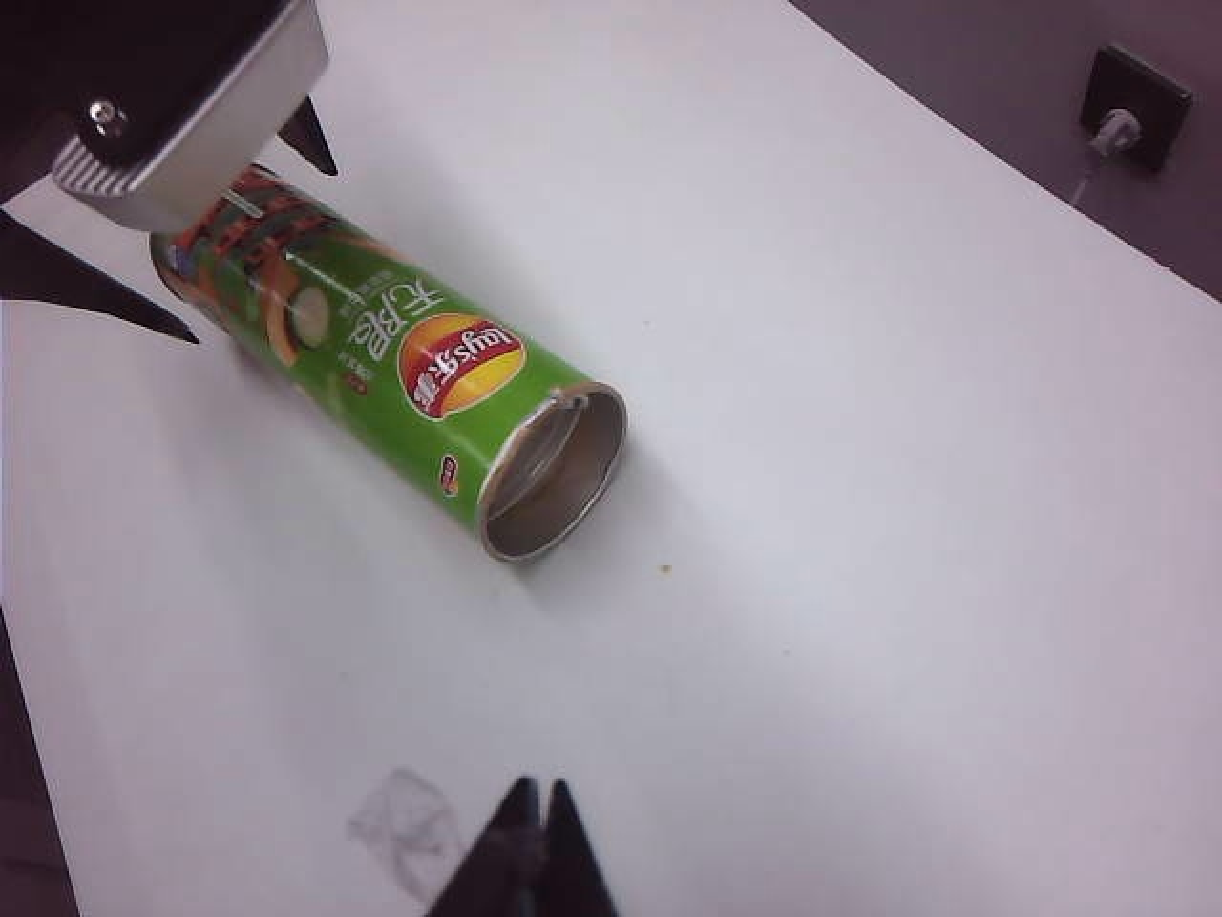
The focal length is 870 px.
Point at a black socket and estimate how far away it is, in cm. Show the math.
Position in the image: (1131, 98)
Opposite edges: (1089, 81), (1176, 133)
Size in pixels = sqrt((1176 - 1089)**2 + (133 - 81)**2) = 101 px
True size ~ 8.8 cm
Depth = focal length * true size / size in pixels = 870 * 8.8 / 101 = 75.8 cm
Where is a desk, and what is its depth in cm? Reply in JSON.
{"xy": [917, 480], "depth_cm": 31.4}
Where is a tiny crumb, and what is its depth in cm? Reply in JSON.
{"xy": [785, 654], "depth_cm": 29.5}
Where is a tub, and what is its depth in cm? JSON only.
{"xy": [411, 365], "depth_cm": 28.8}
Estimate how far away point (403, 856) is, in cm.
29.0
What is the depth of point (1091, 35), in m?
0.751
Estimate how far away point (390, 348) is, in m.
0.293
